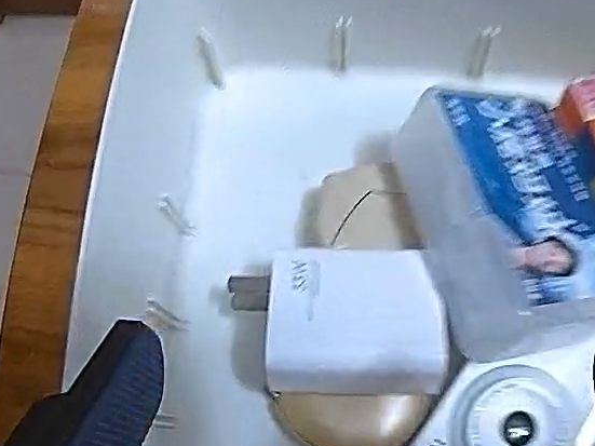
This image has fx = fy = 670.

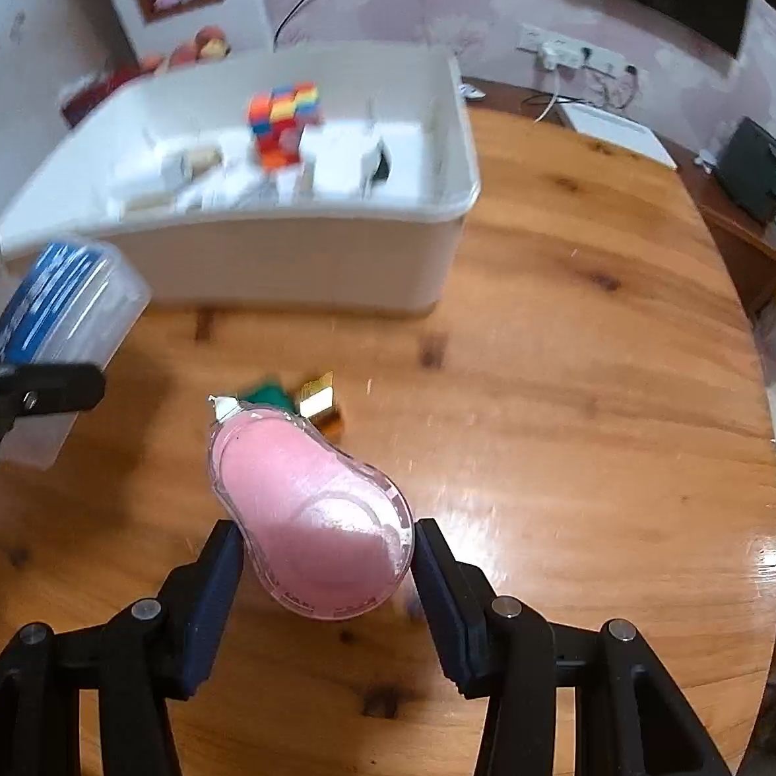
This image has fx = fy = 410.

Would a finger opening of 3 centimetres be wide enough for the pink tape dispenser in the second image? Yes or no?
No
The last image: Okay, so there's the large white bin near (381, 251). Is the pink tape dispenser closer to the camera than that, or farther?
Closer
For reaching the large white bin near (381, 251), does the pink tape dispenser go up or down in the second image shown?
Up
